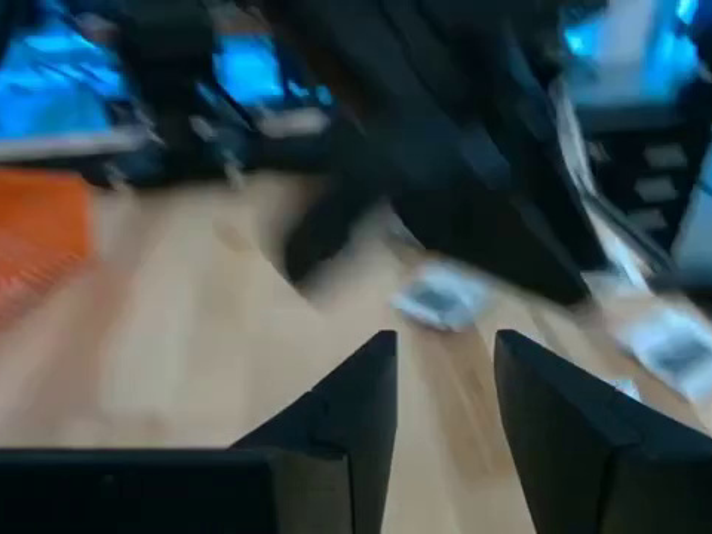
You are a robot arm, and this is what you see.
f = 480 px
### The surface at (506, 402) to the surface at (187, 236), how far?
[1] 22.9 inches
[2] 15.0 inches
[3] 9.8 inches
[2]

### What's the z-distance of the surface at (570, 376) from the camera?
[1] 3.0 inches
[2] 1.6 inches
[3] 0.9 inches
[1]

### What is the depth value of the surface at (671, 476)?
[1] 1.8 inches
[2] 0.9 inches
[1]

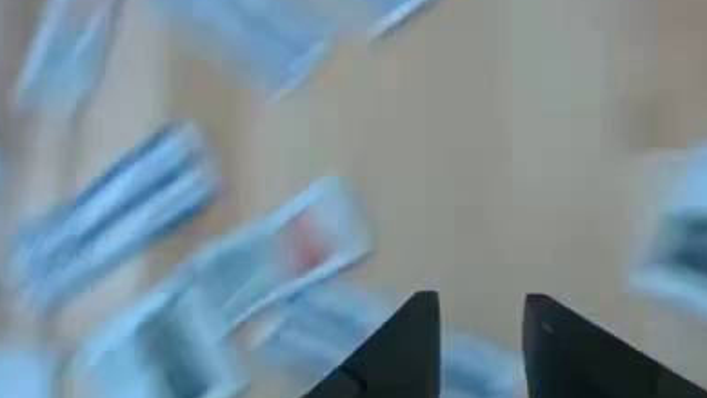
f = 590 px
### The surface at (19, 273) to the surface at (257, 220), how far?
[1] 2.8 inches
[2] 4.0 inches
[3] 5.6 inches
[4] 8.0 inches
[2]

### What's the z-distance of the surface at (475, 199) from the camera?
[1] 14.5 inches
[2] 7.6 inches
[3] 27.6 inches
[4] 4.0 inches
[2]

### What is the depth value of the surface at (375, 255)?
[1] 7.9 inches
[2] 16.0 inches
[3] 65.8 inches
[4] 32.4 inches
[1]

